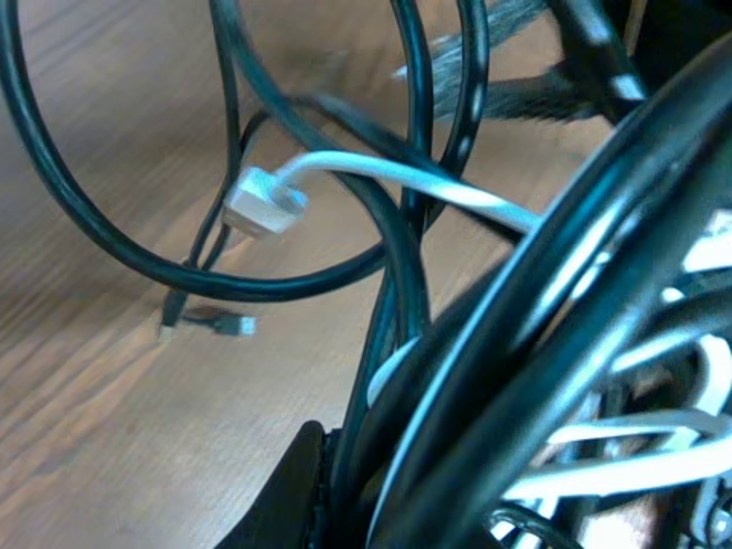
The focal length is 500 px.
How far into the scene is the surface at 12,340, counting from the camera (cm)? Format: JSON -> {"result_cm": 30.9}
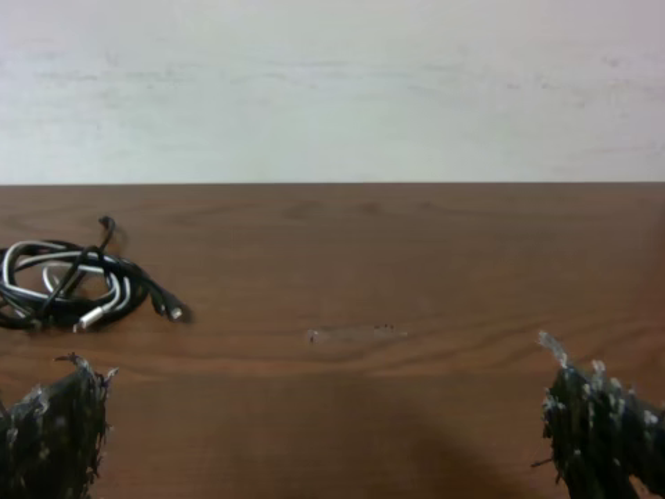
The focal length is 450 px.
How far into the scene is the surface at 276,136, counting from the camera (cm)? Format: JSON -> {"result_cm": 58.8}
